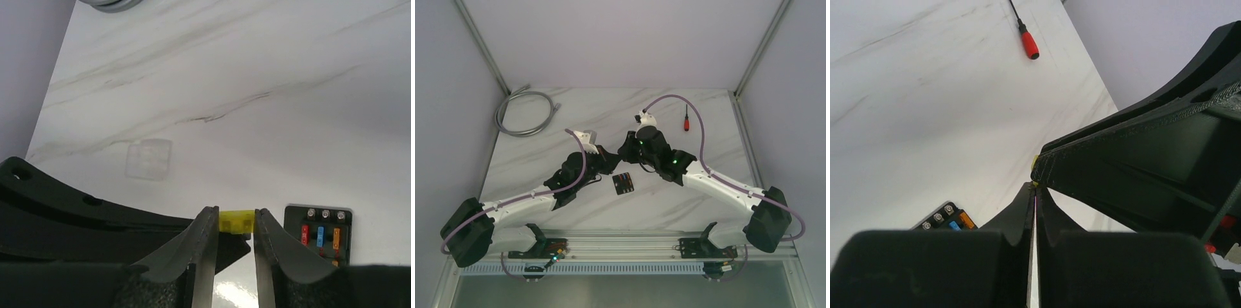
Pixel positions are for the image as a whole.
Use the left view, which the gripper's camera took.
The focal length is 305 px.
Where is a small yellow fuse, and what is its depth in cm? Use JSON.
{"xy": [235, 220], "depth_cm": 14.5}
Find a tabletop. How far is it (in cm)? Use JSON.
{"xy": [356, 99], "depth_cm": 31.9}
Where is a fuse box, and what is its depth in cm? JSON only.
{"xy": [318, 232], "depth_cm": 29.4}
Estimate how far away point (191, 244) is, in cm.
9.5
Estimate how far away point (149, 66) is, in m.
0.46
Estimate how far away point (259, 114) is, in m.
0.37
